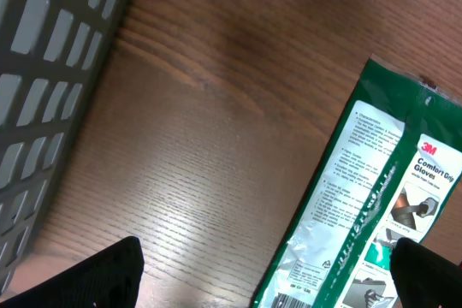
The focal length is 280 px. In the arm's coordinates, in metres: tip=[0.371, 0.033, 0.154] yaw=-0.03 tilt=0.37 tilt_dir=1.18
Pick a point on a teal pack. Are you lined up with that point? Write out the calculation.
Teal pack: pixel (405, 139)
Going straight down, the gripper lands at: (239, 172)
Gap right in the picture ≈ 0.152 m
Gap up in the picture ≈ 0.032 m
Picture right, in the arm's axes = (cos(yaw), sin(yaw)) = (cos(-0.03), sin(-0.03)) = (1.000, -0.030)
Picture up, in the arm's axes = (-sin(yaw), cos(yaw)) = (0.030, 1.000)
Move = gap right × picture right + gap up × picture up = 0.152 × (1.000, -0.030) + 0.032 × (0.030, 1.000) = (0.153, 0.027) m
New position = tip + move = (0.371, 0.033) + (0.153, 0.027) = (0.524, 0.060) m
Distance to move = √(0.153² + 0.027²) = 0.155 m
Lined up (within 0.02 m)? 0.155 ≥ 0.02, so no
